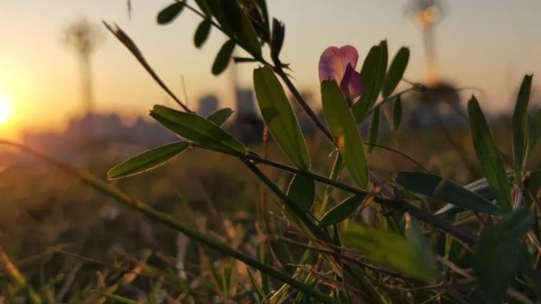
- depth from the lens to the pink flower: 32.0 centimetres.
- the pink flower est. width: 1.3 centimetres.
